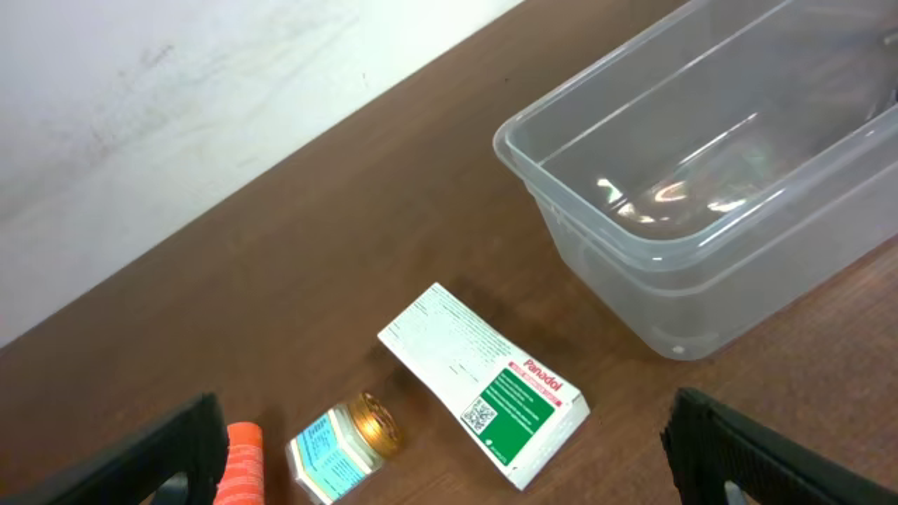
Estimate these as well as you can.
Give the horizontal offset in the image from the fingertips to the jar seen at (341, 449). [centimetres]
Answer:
5.4 cm left
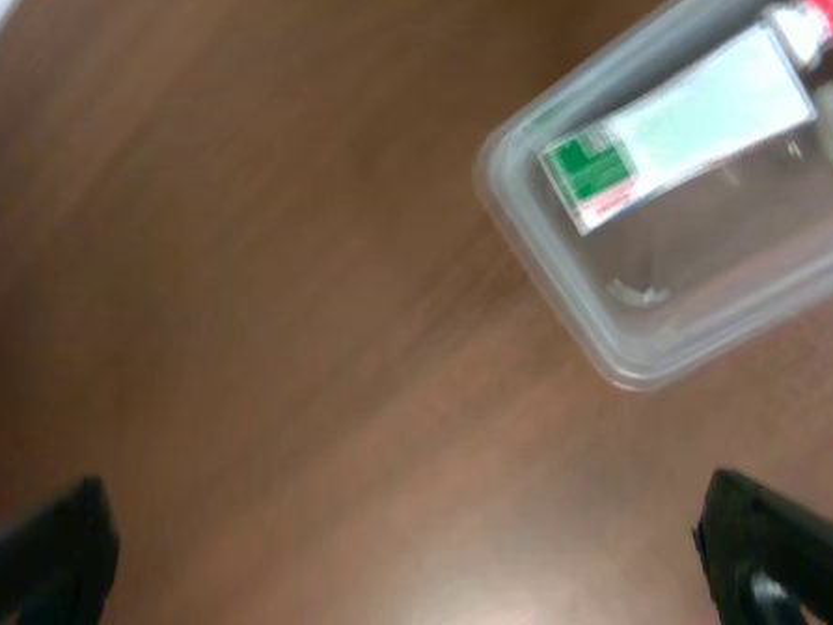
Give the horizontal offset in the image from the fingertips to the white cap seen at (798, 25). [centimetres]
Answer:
18.5 cm right
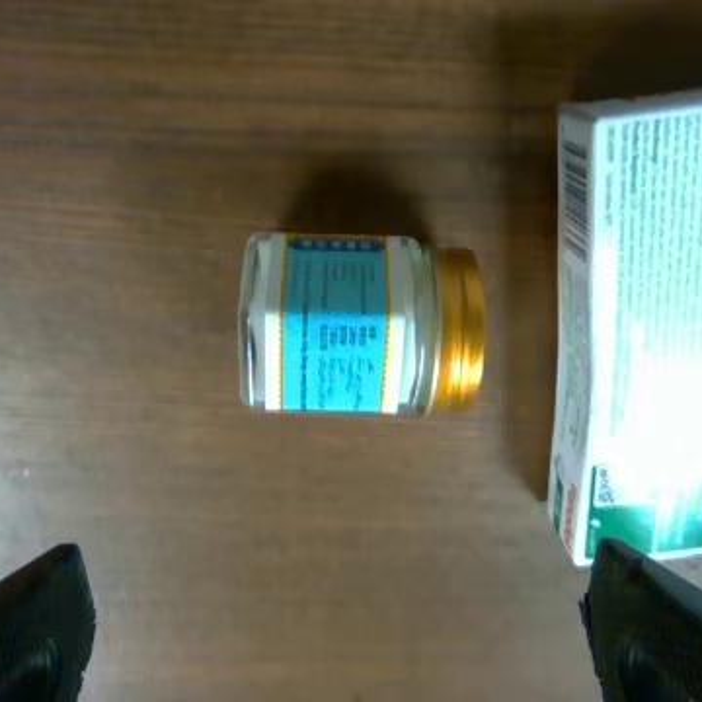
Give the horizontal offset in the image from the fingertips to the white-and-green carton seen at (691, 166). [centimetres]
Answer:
7.2 cm right
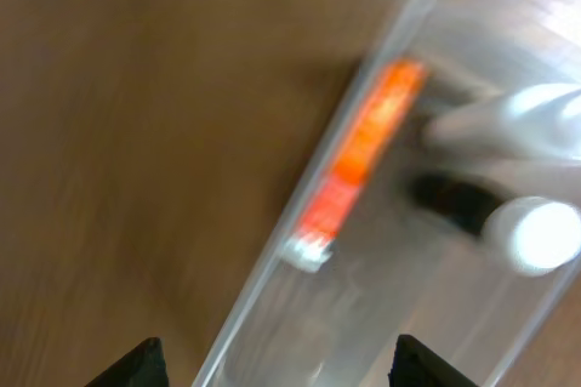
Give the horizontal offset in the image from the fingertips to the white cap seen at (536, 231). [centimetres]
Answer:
11.3 cm right
